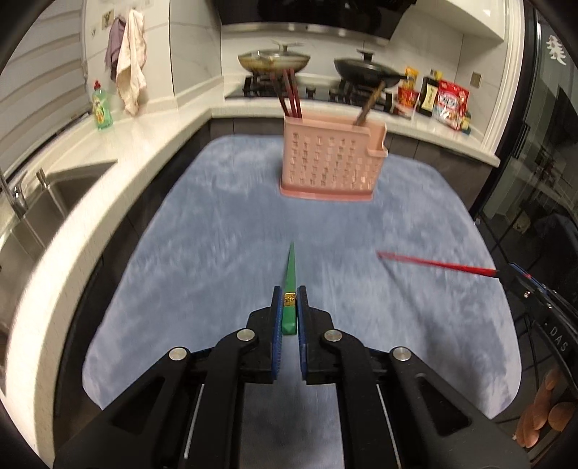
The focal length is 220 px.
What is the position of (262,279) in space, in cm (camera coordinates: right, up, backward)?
(-3.7, -6.0, -28.7)

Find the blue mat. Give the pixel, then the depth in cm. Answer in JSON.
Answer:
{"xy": [217, 260], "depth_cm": 30.1}

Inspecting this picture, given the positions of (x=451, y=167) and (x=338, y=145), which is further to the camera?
(x=451, y=167)

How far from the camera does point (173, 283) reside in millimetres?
269

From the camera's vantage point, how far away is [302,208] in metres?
0.388

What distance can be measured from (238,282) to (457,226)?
466mm

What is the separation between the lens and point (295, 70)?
2.482 ft

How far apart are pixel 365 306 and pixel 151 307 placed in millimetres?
282

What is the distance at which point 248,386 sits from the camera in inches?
7.65

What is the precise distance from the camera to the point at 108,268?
0.931 ft

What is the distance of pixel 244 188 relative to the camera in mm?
415

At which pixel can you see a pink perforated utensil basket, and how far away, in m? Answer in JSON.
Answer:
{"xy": [331, 164], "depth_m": 0.360}

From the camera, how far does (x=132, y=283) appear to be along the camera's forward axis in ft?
0.850

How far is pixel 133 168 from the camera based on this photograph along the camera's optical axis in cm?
36.1

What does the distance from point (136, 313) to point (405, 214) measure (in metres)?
0.490

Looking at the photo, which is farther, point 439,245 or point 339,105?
point 339,105

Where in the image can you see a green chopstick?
[290, 274]

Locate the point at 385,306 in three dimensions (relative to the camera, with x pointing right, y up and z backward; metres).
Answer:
(0.130, -0.097, -0.270)

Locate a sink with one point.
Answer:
(54, 195)

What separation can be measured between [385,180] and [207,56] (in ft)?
3.321

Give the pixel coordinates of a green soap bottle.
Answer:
(101, 106)

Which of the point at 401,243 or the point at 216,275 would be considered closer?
the point at 216,275
